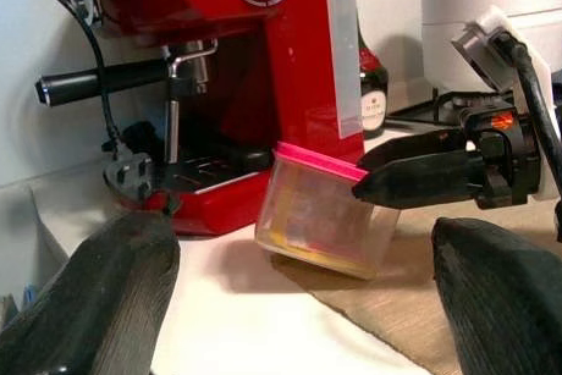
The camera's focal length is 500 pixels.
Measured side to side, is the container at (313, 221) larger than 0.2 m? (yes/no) no
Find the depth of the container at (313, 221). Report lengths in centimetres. It's roughly 33.7 cm from the lens.
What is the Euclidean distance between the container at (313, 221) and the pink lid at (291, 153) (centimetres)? approx 5.0 cm
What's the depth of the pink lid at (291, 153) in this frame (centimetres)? Its depth is about 32.3 cm.
